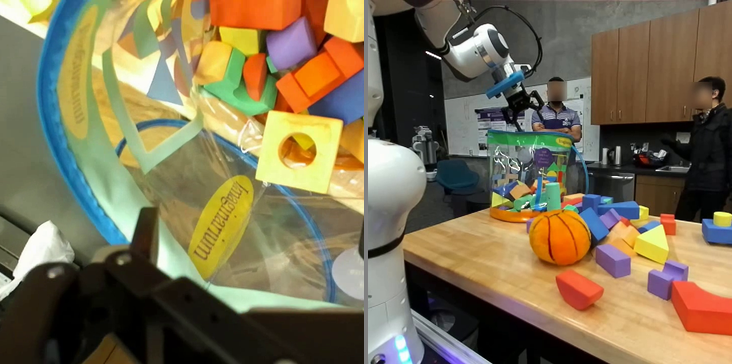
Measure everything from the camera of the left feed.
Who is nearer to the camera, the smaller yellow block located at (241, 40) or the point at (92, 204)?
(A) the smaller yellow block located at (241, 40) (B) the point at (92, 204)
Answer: (B)
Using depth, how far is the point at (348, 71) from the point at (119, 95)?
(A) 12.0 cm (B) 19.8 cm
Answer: (B)
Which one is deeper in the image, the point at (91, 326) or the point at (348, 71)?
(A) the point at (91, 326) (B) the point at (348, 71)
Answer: (B)
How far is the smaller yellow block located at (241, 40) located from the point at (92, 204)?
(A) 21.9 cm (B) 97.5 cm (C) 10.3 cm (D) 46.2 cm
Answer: (A)
